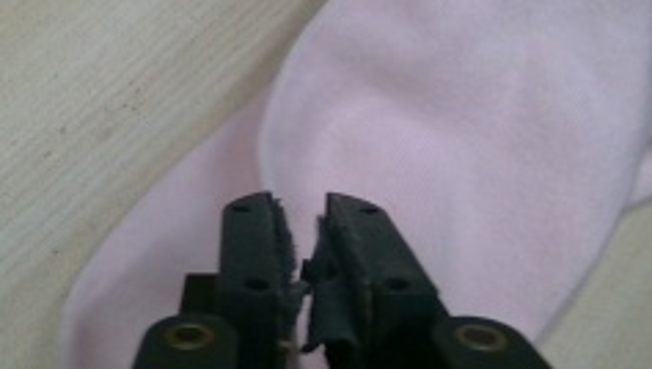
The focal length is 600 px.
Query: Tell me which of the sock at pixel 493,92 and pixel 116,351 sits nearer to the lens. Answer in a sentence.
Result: It's pixel 116,351.
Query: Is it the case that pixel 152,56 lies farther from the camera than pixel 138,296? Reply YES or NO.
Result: YES
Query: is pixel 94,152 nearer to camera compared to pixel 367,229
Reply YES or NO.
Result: NO
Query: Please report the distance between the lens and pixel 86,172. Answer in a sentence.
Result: The camera is 13.2 cm from pixel 86,172.
